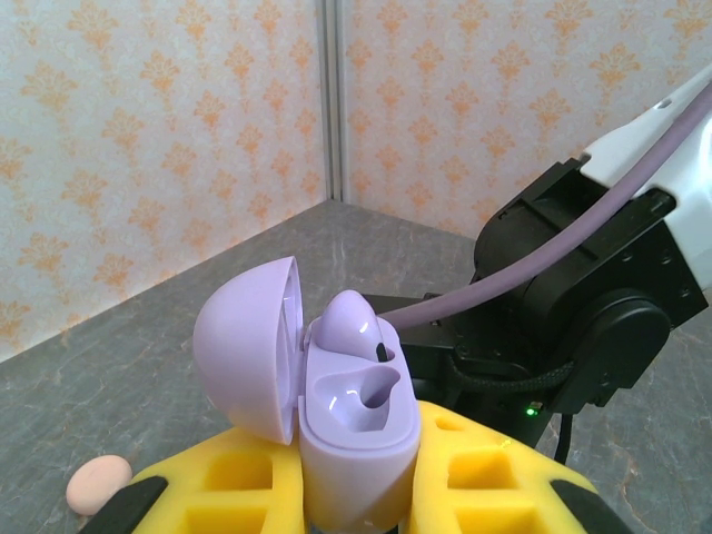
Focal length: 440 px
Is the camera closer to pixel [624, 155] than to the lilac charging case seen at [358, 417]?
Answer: nope
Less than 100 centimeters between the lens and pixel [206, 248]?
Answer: yep
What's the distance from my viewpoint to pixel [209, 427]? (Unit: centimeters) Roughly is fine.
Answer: approx. 43 centimeters
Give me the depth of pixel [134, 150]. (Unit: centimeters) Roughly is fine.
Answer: approx. 61 centimeters
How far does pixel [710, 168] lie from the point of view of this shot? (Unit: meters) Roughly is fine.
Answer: approx. 0.15 meters
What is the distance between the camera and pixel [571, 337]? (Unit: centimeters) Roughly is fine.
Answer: approx. 17 centimeters
